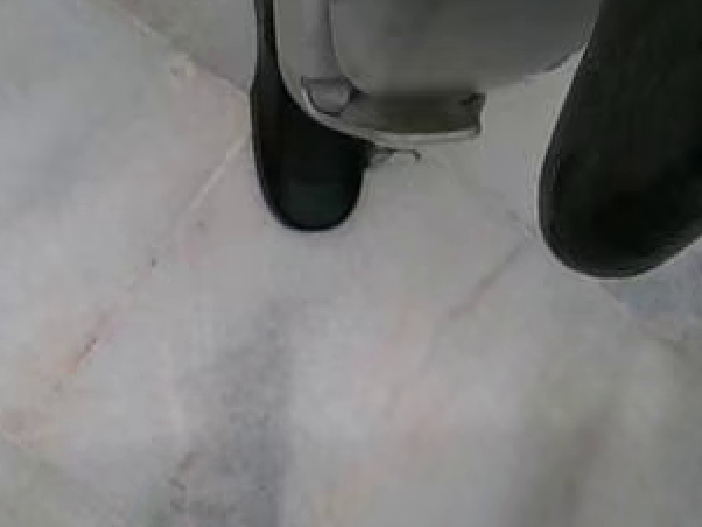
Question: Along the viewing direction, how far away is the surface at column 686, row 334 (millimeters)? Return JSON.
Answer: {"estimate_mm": 642}

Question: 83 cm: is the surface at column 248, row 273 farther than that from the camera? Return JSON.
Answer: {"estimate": false}

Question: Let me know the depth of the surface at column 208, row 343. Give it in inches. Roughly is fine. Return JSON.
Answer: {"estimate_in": 24}

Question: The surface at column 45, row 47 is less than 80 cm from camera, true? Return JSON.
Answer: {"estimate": true}

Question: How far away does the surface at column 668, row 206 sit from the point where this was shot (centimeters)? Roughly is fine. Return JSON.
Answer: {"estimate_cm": 9}

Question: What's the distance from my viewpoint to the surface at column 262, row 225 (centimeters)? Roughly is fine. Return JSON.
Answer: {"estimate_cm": 60}

